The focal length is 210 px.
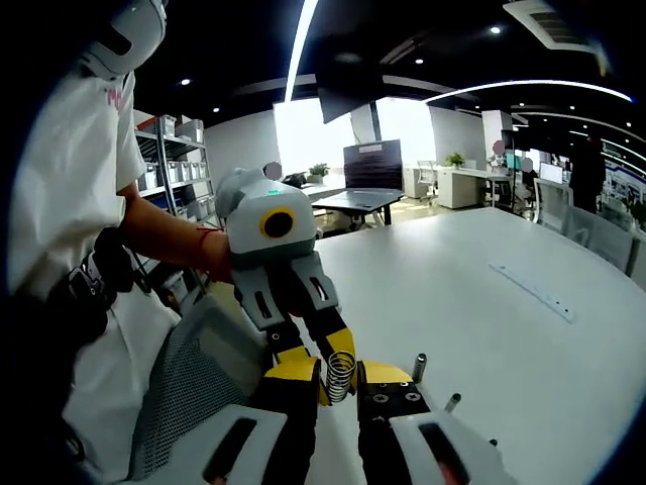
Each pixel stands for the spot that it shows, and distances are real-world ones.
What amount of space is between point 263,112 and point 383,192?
3776 mm

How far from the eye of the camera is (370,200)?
0.84 metres

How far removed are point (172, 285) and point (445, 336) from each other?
193.6 centimetres

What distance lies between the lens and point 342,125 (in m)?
3.68

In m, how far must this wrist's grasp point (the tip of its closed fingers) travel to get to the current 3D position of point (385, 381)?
0.05

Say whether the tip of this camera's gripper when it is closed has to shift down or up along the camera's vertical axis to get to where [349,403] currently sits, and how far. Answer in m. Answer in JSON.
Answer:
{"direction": "down", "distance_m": 0.134}

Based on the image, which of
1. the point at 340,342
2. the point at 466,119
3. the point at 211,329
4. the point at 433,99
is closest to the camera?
the point at 340,342

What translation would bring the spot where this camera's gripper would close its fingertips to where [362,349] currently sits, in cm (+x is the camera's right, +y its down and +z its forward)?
(4.5, 8.8, 20.3)

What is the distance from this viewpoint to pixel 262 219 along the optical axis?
0.465 feet

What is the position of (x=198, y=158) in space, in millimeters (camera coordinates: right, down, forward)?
(-2153, -1601, 2647)

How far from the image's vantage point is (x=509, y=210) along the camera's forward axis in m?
3.05

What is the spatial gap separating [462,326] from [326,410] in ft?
0.89

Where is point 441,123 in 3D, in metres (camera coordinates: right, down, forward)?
(2.622, -3.258, 3.942)

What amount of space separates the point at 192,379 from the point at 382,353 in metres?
0.28

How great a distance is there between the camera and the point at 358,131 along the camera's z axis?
3774 millimetres

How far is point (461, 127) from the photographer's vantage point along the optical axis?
4.01 metres

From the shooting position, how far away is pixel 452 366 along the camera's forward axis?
25.8 centimetres

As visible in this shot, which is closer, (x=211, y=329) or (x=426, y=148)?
(x=211, y=329)

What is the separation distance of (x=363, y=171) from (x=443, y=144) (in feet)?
15.34

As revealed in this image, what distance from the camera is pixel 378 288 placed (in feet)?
1.56

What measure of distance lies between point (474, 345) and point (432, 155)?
514.5cm

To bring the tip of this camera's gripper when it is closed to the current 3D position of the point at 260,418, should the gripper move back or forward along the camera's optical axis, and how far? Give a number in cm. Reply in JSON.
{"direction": "back", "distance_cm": 7.6}

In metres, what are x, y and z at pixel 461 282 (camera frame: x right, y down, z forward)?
(0.302, 0.056, 0.437)

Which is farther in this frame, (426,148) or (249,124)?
(426,148)

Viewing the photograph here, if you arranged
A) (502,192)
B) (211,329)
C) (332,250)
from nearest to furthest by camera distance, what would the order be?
(211,329) → (332,250) → (502,192)

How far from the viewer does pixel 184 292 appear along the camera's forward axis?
1643 millimetres
